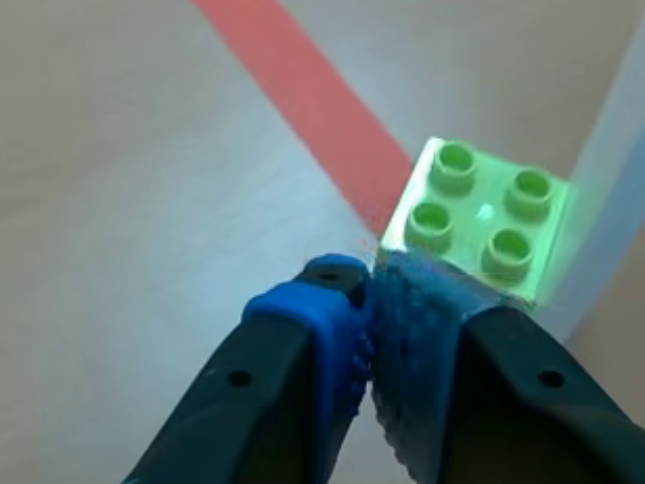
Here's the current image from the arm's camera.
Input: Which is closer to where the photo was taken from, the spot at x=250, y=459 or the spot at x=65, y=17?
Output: spot at x=250, y=459
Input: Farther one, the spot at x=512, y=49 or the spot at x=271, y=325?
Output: spot at x=512, y=49
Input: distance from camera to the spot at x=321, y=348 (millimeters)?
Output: 103
